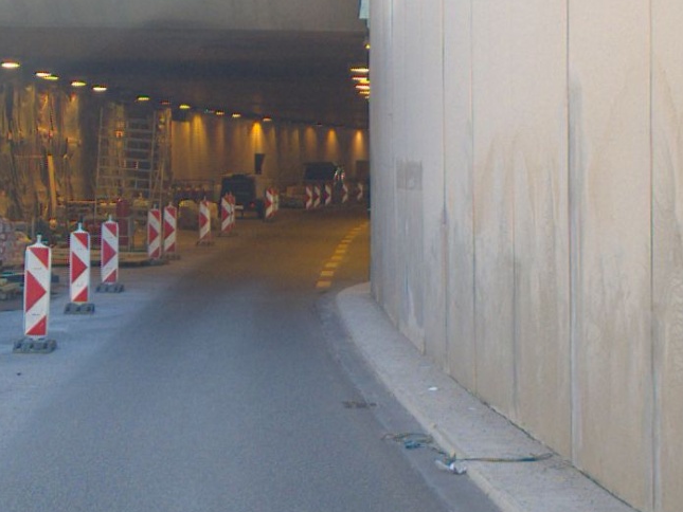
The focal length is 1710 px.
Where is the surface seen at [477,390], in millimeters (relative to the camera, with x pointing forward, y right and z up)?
(15110, 1172, -1128)

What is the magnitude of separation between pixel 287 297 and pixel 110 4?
5.75 metres

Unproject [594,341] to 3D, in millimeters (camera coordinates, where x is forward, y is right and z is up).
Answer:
(10335, 1498, -485)

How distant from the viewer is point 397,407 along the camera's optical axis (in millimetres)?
14696

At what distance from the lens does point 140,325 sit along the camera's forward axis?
2345 cm

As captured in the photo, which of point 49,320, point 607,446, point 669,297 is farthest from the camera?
point 49,320

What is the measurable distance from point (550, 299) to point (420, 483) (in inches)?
67.9

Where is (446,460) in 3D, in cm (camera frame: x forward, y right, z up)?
(1134, 68, -128)

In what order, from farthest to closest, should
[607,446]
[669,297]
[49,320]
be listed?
[49,320] → [607,446] → [669,297]

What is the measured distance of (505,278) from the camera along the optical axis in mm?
13445

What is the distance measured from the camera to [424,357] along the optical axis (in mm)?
18313

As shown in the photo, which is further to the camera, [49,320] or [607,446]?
[49,320]

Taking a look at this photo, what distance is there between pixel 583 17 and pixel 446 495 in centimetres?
285

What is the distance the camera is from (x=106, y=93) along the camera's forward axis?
56.1 meters

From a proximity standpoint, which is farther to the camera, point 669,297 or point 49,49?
point 49,49

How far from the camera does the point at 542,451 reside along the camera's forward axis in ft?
37.5

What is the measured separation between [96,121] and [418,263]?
37049 mm

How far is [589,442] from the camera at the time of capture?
34.7ft

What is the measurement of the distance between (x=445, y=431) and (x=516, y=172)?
1.90 m

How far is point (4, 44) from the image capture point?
114ft

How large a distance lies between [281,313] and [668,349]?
17.2 m

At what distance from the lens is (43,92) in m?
47.2
